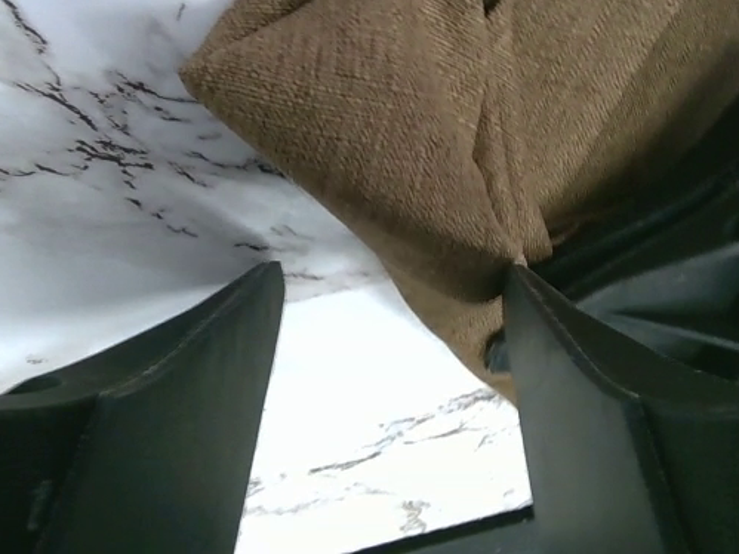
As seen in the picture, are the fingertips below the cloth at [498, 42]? yes
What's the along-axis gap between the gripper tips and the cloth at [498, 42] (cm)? 3.8 cm
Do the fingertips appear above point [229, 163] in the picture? no
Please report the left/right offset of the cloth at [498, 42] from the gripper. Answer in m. right by 0.026 m
